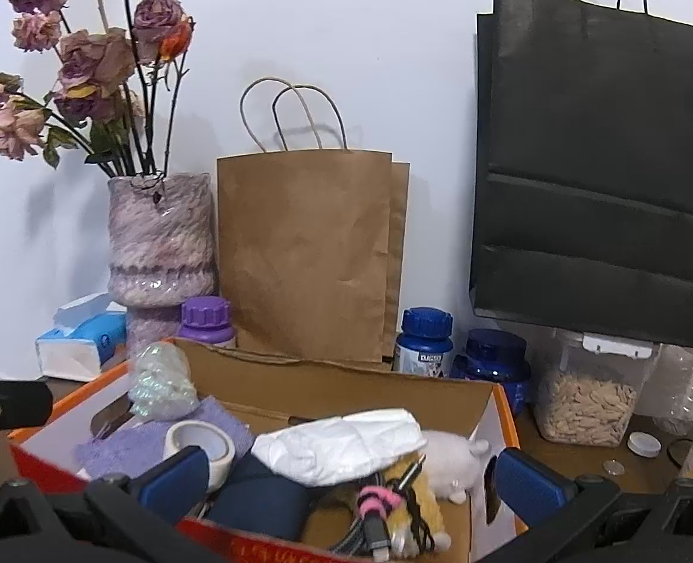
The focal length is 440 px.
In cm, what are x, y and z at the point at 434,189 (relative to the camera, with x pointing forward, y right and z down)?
(48.3, 9.8, -10.5)

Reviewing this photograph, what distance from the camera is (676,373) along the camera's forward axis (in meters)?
0.437

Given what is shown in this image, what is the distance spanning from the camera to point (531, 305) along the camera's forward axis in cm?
36.4

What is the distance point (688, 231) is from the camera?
0.315 meters

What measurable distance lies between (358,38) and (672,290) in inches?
16.90

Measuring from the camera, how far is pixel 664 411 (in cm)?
44.3

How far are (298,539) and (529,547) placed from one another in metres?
0.202

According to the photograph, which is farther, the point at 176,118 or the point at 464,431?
the point at 176,118

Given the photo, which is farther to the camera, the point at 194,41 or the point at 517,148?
the point at 194,41

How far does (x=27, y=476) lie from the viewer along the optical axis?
21.5cm

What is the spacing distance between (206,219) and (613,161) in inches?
16.86

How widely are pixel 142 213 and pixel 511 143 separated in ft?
1.207

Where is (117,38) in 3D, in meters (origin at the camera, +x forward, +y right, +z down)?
(0.329, -0.212, -0.237)

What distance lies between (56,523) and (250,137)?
51.8 cm

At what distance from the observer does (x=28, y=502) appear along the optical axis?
2.37 inches

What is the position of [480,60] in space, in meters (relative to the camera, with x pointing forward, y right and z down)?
(0.416, 0.140, -0.241)

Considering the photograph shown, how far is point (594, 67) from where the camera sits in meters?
0.324

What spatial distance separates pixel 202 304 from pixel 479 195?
0.300 m

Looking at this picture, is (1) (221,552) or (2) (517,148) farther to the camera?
(2) (517,148)

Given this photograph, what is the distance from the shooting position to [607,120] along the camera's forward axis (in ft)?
1.075

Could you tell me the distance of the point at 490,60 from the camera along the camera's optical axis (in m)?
0.363

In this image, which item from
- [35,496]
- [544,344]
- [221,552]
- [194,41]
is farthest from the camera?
[194,41]

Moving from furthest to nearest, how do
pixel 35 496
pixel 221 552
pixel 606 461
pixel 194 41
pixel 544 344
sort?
1. pixel 194 41
2. pixel 544 344
3. pixel 606 461
4. pixel 221 552
5. pixel 35 496
